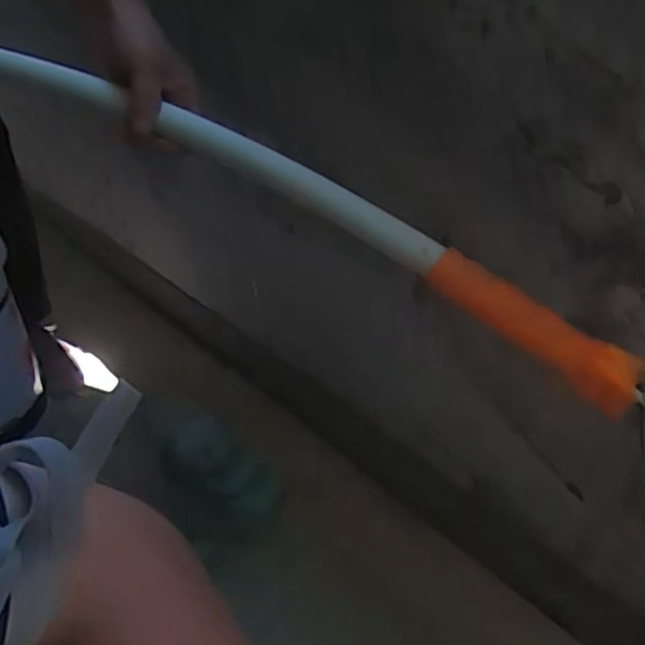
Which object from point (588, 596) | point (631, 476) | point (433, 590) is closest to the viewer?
point (631, 476)

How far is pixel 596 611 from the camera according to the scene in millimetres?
625

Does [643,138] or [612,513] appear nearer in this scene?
[643,138]

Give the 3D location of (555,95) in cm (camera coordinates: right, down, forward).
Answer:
(15.9, -15.5, 44.3)

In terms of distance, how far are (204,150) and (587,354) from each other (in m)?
0.31

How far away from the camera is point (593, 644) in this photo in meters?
0.65

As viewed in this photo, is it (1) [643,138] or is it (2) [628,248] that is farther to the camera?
(2) [628,248]

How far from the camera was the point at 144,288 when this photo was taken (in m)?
1.16

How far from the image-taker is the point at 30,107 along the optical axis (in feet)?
3.32

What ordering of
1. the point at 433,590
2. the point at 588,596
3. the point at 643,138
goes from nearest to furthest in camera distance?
1. the point at 643,138
2. the point at 588,596
3. the point at 433,590

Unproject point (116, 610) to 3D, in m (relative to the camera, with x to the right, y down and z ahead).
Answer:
(-0.081, 0.115, 0.271)

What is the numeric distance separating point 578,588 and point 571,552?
0.05m

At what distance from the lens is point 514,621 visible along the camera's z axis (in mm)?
700

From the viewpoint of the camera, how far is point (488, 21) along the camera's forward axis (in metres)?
0.46

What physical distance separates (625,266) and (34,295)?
3.131 feet

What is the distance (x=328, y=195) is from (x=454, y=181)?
131 millimetres

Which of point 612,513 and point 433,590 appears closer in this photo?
point 612,513

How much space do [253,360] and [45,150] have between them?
1.496 ft

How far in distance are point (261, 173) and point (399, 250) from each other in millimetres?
116

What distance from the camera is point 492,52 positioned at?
0.46 metres

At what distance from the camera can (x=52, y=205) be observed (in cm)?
120.2

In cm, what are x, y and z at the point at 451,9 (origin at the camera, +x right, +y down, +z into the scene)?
(9.3, -22.1, 46.8)

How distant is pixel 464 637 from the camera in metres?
0.70
